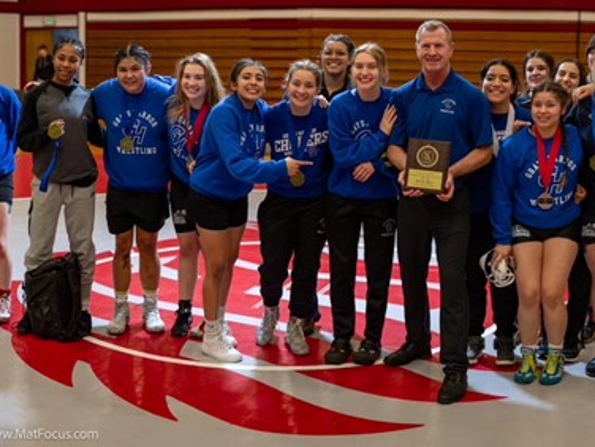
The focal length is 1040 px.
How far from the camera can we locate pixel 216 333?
20.5ft

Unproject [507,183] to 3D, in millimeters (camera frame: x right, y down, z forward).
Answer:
(1134, -219, 5592)

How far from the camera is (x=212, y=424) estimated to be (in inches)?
200

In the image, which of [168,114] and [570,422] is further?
[168,114]

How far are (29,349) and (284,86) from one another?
220cm

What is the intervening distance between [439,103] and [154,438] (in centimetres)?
226

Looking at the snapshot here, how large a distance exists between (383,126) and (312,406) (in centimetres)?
157

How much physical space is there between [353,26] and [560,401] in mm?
16529

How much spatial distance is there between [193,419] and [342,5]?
55.2 ft

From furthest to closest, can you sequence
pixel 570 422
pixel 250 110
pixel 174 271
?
pixel 174 271, pixel 250 110, pixel 570 422

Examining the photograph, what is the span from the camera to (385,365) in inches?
239

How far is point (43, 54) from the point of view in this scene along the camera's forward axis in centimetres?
2372

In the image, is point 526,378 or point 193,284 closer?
point 526,378

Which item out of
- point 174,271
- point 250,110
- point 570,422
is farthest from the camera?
point 174,271

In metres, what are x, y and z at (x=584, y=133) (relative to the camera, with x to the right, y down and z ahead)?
(1.56, -0.49, 5.60)

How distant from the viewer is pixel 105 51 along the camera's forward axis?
2428 cm

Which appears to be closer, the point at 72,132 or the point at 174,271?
the point at 72,132

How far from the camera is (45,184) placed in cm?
675

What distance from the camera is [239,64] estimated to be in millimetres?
6048

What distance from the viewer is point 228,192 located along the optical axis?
6127 millimetres

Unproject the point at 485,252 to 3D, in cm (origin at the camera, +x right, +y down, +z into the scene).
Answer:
(111, 17, 612)

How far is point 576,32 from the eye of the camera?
67.2 feet

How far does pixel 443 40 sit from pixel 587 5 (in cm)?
1601
